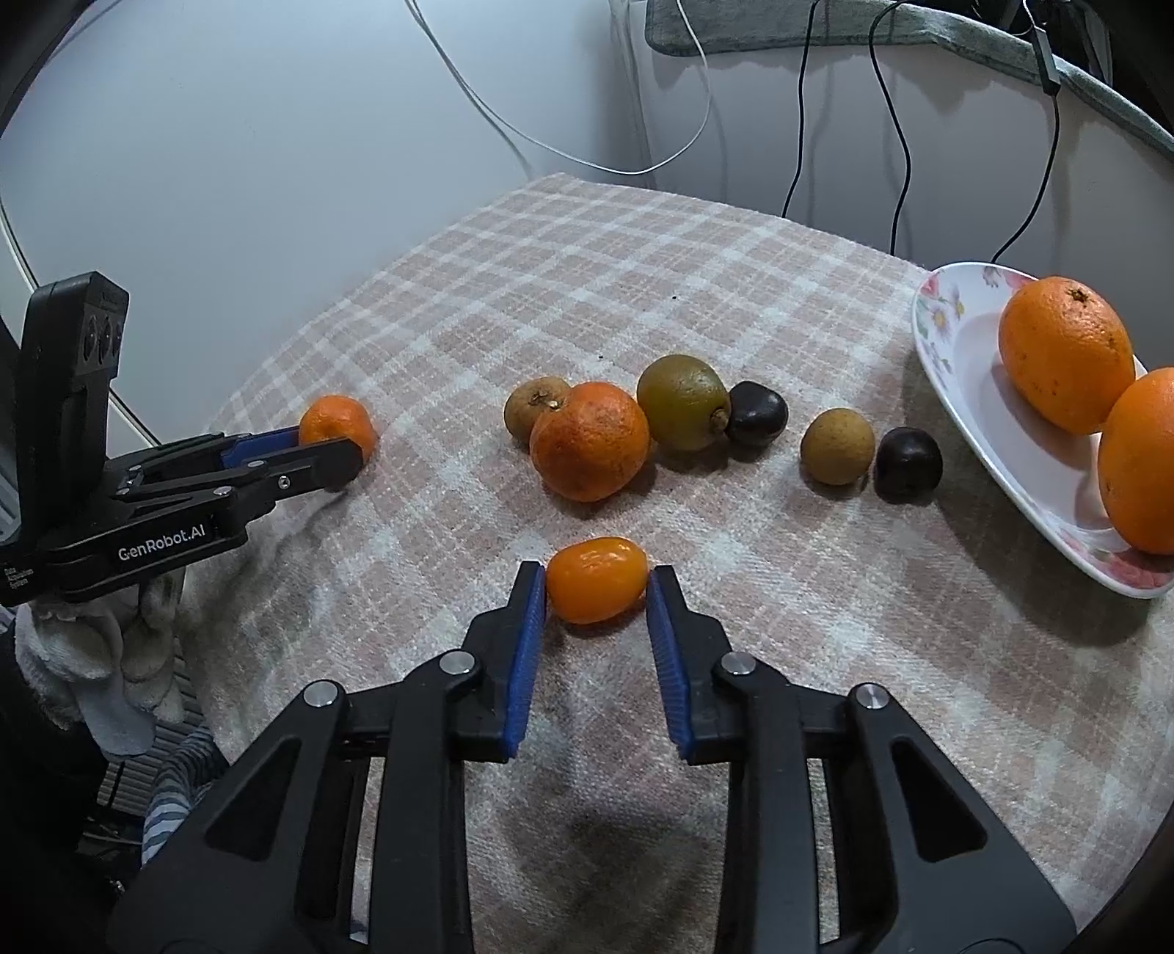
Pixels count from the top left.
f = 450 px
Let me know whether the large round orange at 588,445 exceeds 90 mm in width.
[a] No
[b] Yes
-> [a] No
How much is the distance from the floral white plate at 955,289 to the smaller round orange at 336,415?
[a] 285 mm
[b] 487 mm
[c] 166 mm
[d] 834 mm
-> [a] 285 mm
